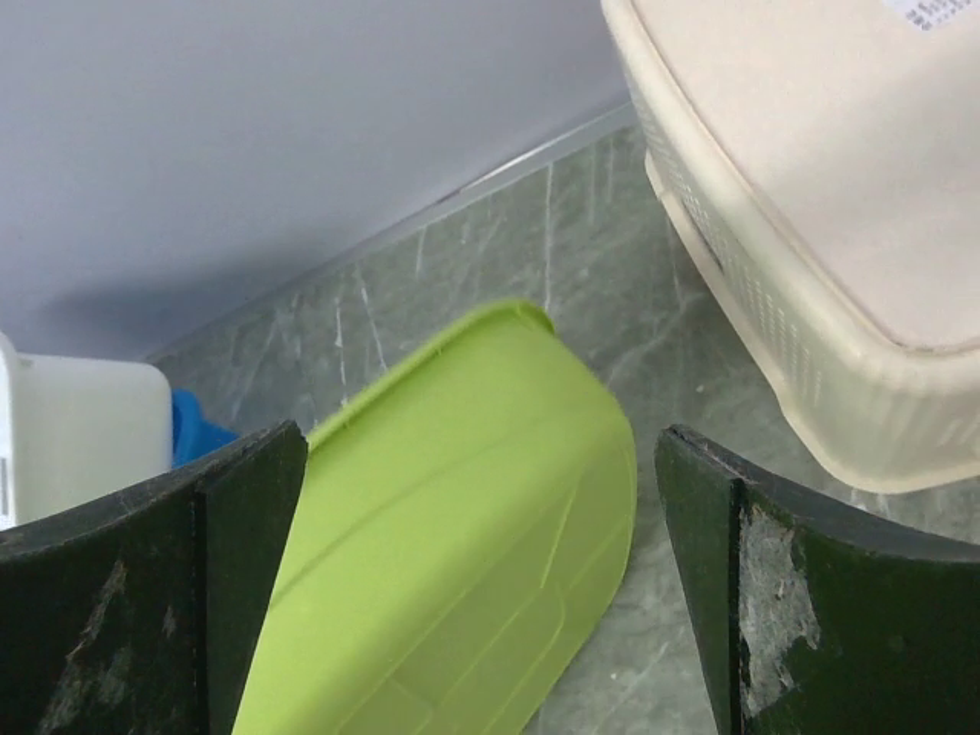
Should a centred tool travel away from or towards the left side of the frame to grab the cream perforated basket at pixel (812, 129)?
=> away from
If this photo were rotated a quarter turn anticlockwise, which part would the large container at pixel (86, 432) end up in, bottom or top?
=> bottom
